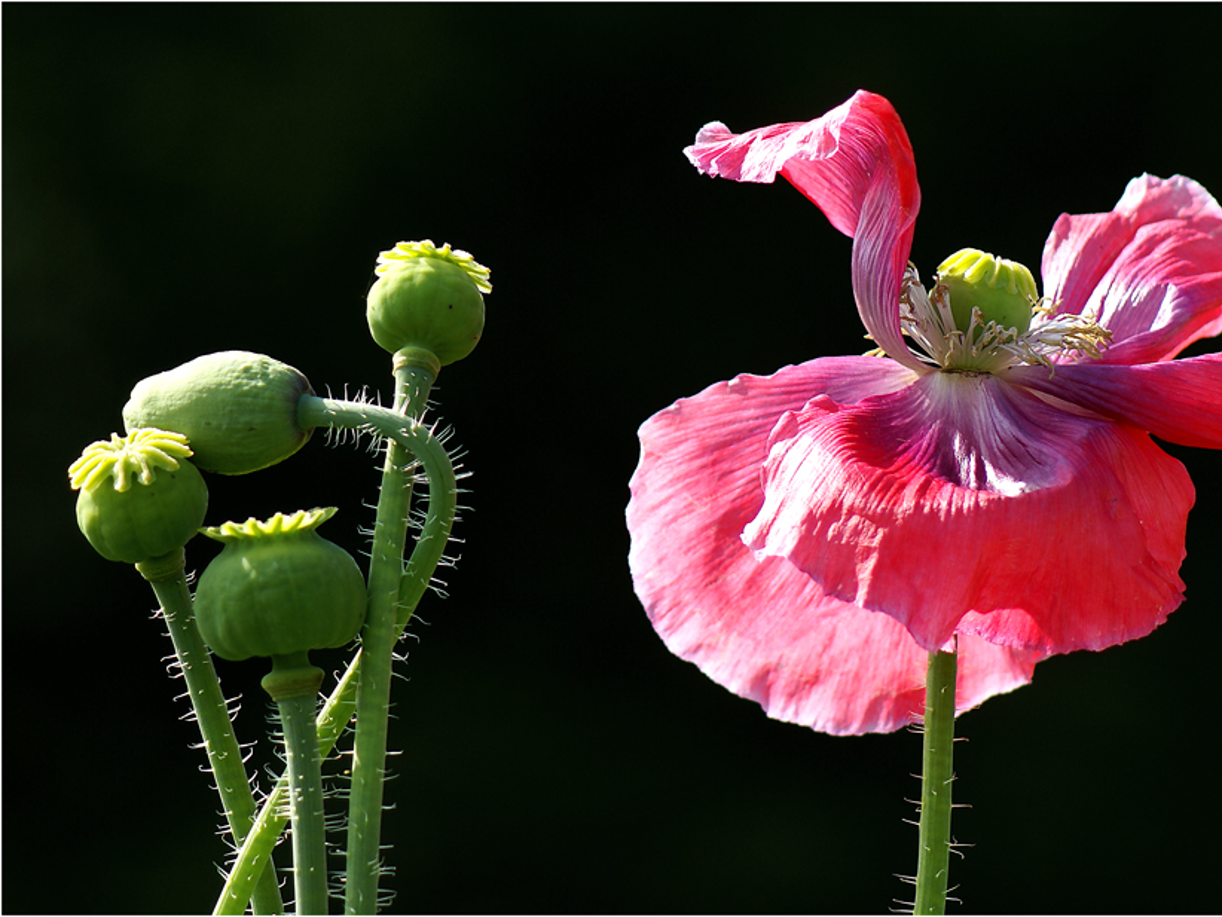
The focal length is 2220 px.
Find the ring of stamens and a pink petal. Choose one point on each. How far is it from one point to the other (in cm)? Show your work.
Ring of stamens: pixel (990, 335), depth ≈ 33.0 cm
Pink petal: pixel (980, 516), depth ≈ 29.5 cm
Offset in the image plane ≈ 2.7 cm
Depth offset = 33.0 − 29.5 = 3.5 cm
Total distance = √(offset in the image plane² + depth offset²) = √(2.7² + 3.5²) = 4.4 cm
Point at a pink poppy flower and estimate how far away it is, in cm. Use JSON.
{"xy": [965, 443], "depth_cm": 32.0}
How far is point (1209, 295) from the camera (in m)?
0.352
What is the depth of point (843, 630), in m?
0.325
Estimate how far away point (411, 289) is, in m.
0.301
